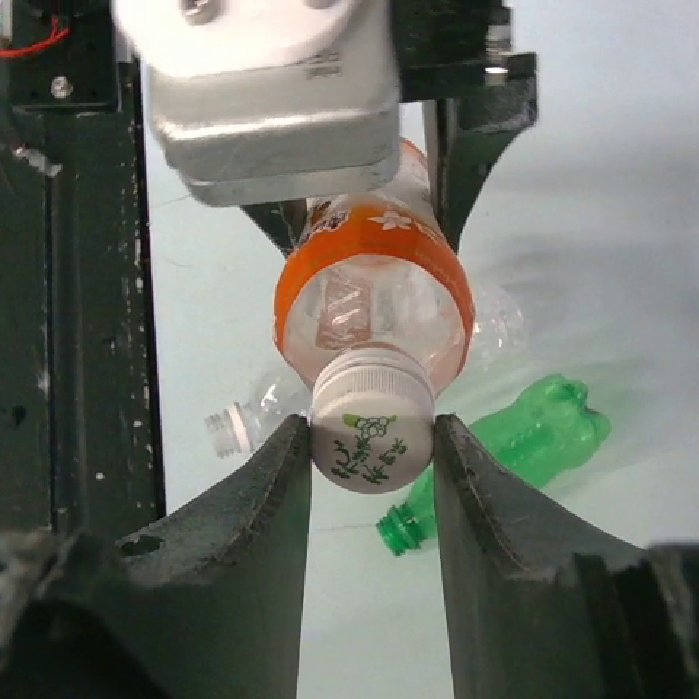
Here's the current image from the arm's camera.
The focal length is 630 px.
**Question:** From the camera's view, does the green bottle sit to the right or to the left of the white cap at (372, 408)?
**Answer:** right

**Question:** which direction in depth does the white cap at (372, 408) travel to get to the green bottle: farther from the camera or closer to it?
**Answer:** farther

